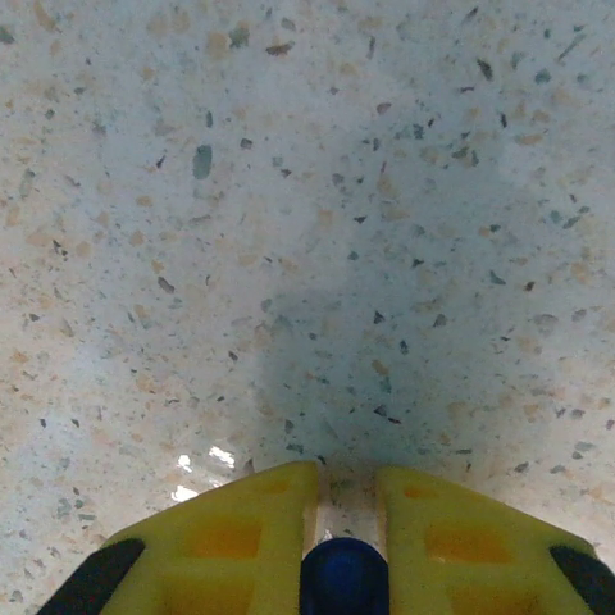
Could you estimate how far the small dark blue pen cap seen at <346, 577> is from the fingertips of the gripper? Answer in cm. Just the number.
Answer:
1.6
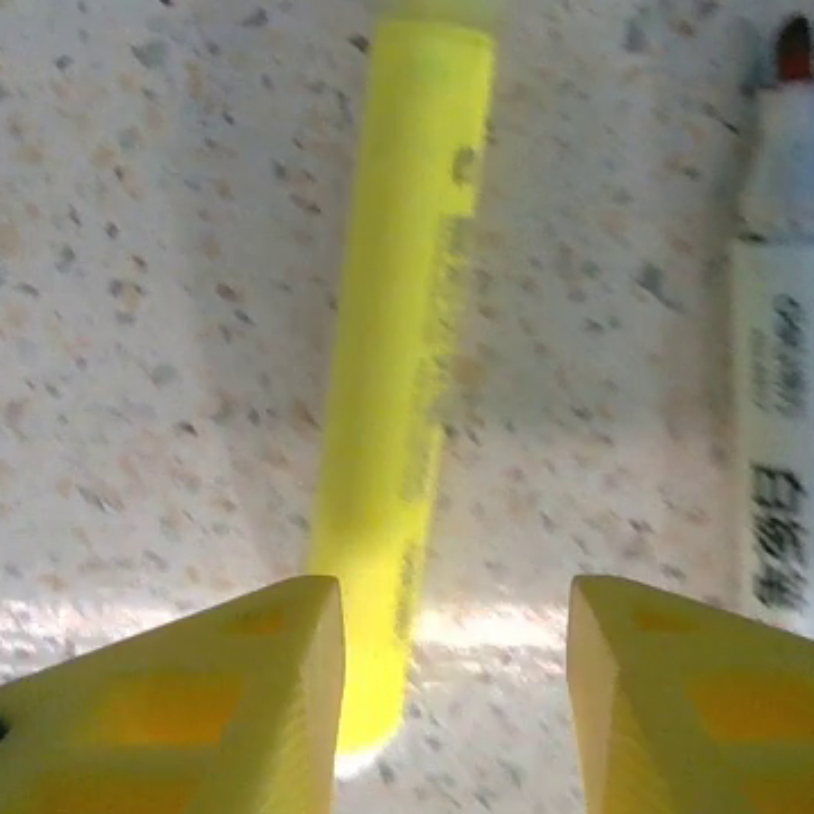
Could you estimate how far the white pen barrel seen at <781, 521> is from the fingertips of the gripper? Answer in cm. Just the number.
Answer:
4.3
